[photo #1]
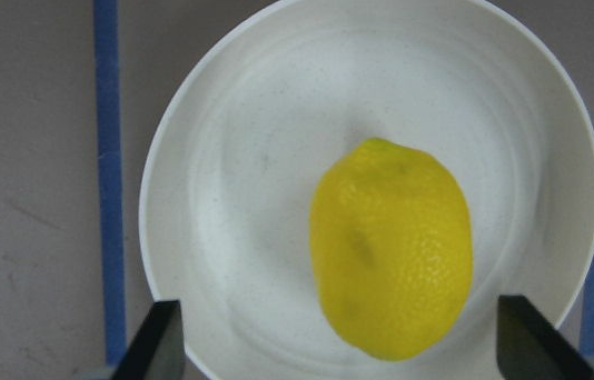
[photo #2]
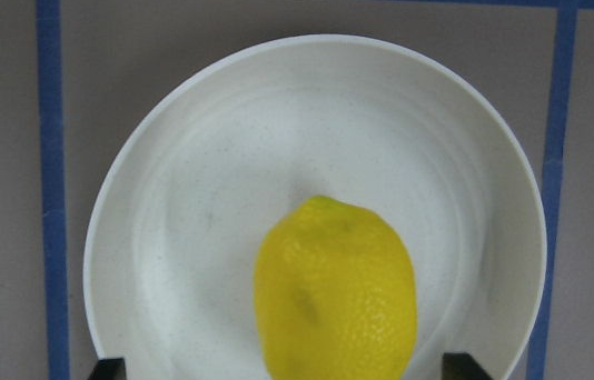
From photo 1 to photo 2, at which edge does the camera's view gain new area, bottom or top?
top
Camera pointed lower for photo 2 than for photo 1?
no
